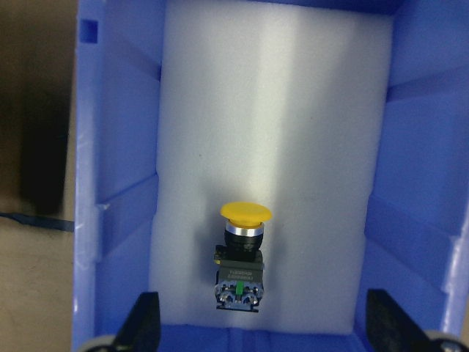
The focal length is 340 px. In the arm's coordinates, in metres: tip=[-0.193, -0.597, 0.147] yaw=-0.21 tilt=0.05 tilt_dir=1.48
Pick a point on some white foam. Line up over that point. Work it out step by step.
White foam: pixel (274, 88)
Where the gripper would land: (253, 247)
Gap right in the image ≈ 0.019 m
Gap up in the image ≈ 0.118 m
Image right, in the arm's axes = (cos(yaw), sin(yaw)) = (cos(-0.21), sin(-0.21)) = (0.978, -0.208)
Image up, in the arm's axes = (-sin(yaw), cos(yaw)) = (0.208, 0.978)
Move = gap right × image right + gap up × image up = 0.019 × (0.978, -0.208) + 0.118 × (0.208, 0.978) = (0.043, 0.111) m
Goal = tip + move = (-0.193, -0.597) + (0.043, 0.111) = (-0.150, -0.486) m
Length of the move = √(0.043² + 0.111²) = 0.119 m
Lined up before the move (within 0.02 m)? 0.119 ≥ 0.02, so no
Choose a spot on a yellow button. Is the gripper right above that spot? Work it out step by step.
Yellow button: pixel (243, 214)
Where the gripper would land: (253, 247)
Gap right in the image ≈ -0.007 m
Gap up in the image ≈ 0.023 m
Image right, in the arm's axes = (cos(yaw), sin(yaw)) = (cos(-0.21), sin(-0.21)) = (0.978, -0.208)
Image up, in the arm's axes = (-sin(yaw), cos(yaw)) = (0.208, 0.978)
Move = gap right × image right + gap up × image up = -0.007 × (0.978, -0.208) + 0.023 × (0.208, 0.978) = (-0.002, 0.024) m
Goal = tip + move = (-0.193, -0.597) + (-0.002, 0.024) = (-0.195, -0.573) m
Length of the move = √((-0.002)² + 0.024²) = 0.024 m
Lined up (within 0.02 m)? 0.024 ≥ 0.02, so no
